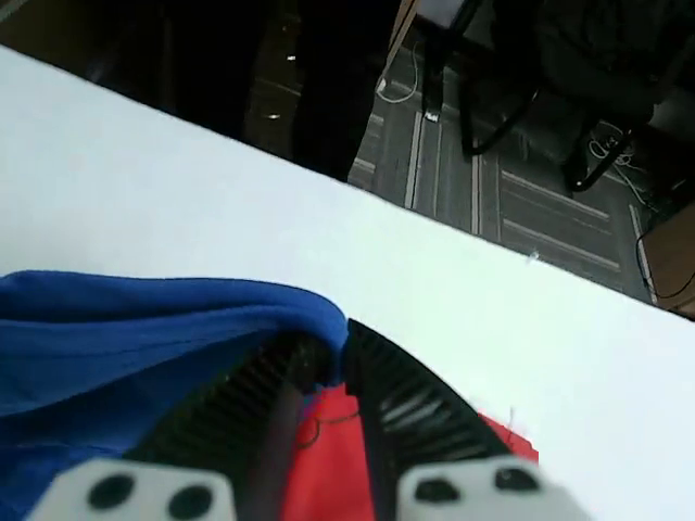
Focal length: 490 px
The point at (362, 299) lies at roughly 16 in from the camera.
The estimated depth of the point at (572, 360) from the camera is 17 in.
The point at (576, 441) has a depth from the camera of 16 in.
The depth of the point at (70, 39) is 54 in.
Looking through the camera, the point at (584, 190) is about 72 in away.
